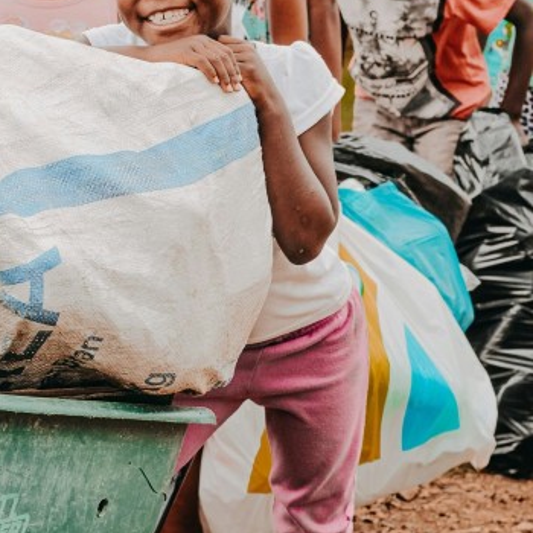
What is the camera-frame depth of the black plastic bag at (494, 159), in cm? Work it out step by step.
Opposite edges: (453, 177), (520, 136)
Physical span across the line of sight ≈ 26.2 cm
Span in pixels = √((520 - 453)² + (177 - 136)²) = 79 px
Focal length ≈ 1570 px
Distance = focal length · physical span / span in pixels = 1570 · 26.2 / 79 = 520.7 cm
